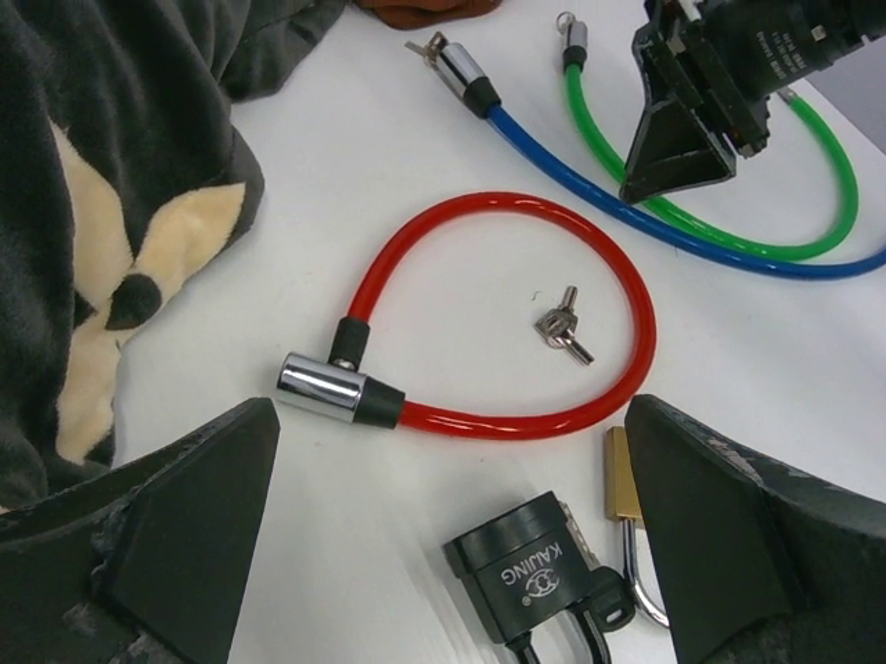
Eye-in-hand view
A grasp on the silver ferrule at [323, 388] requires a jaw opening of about 2.3 cm.
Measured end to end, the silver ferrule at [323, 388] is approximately 4.0 cm.
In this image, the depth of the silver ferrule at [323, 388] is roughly 28.3 cm.
